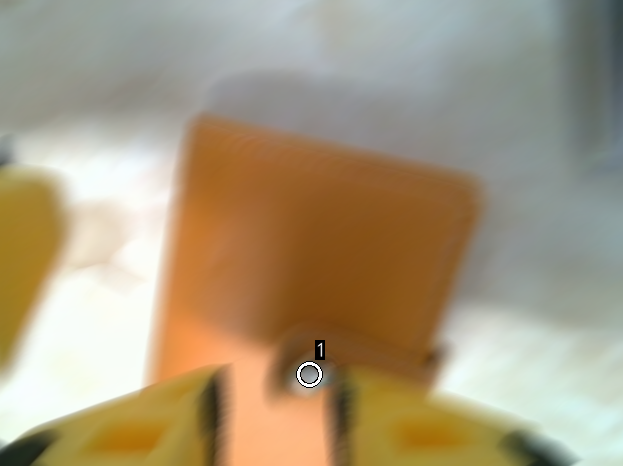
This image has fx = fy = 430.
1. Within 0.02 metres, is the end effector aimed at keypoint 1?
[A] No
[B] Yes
B
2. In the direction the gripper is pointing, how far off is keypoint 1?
0.007 metres
